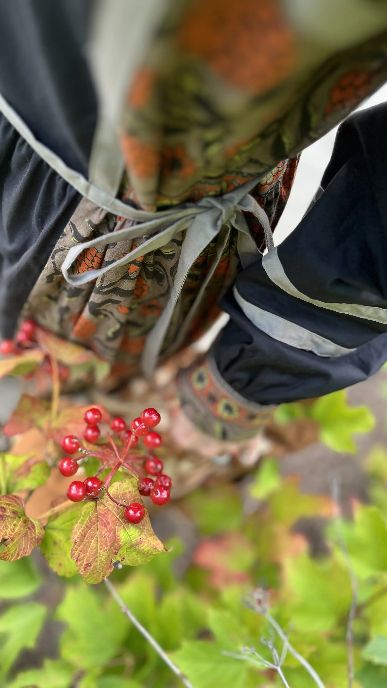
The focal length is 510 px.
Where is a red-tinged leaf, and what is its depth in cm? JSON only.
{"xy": [112, 534], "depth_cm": 26.0}
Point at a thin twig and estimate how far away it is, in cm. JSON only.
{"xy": [55, 388], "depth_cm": 36.7}
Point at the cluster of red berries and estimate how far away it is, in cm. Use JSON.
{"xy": [128, 441], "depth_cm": 28.7}
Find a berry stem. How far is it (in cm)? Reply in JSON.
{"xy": [118, 464], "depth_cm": 27.7}
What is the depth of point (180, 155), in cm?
22.6
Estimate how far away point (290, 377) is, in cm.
32.7
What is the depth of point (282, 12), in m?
0.17
